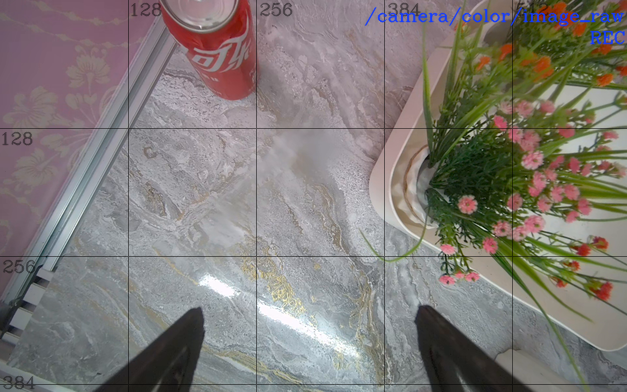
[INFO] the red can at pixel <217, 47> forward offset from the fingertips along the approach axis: 0.13 m
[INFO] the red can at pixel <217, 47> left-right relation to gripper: left
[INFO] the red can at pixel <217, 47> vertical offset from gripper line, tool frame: up 0.10 m
